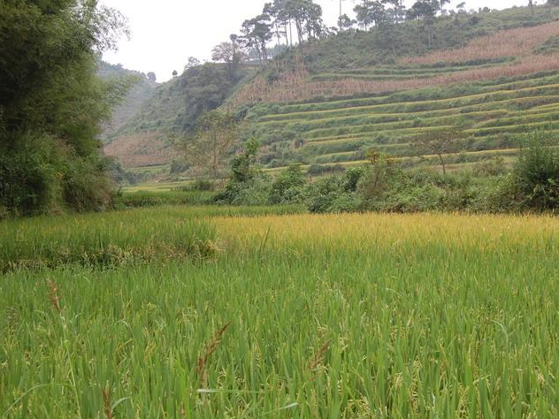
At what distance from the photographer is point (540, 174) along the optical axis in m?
8.30

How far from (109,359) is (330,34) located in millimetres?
66316

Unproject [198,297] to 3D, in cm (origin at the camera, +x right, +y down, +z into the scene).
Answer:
(-41, 45, 240)

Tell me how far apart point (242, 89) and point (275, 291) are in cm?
5781

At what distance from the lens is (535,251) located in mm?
3800

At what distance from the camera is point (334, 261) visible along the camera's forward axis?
146 inches

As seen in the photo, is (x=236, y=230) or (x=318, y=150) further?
(x=318, y=150)

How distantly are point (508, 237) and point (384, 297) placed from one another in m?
2.78

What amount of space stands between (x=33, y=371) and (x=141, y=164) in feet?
177

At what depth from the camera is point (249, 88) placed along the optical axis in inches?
2258

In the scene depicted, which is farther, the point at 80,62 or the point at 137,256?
the point at 80,62

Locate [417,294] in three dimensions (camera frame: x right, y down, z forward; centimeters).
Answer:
(70, 43, 231)

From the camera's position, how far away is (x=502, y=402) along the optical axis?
1.14 meters

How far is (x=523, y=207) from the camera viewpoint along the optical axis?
28.1 feet

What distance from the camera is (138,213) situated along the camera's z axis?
10.2 metres

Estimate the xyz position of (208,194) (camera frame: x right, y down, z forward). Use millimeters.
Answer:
(-3621, -798, 23856)

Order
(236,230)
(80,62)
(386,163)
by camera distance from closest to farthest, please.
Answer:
(236,230), (80,62), (386,163)

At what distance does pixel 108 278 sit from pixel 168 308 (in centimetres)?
107

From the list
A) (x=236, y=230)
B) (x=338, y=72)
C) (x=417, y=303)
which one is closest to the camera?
(x=417, y=303)

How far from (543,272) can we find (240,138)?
138 ft

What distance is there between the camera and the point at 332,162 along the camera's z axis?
108 ft

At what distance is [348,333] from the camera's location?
1.73m

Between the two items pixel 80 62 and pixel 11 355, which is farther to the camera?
pixel 80 62
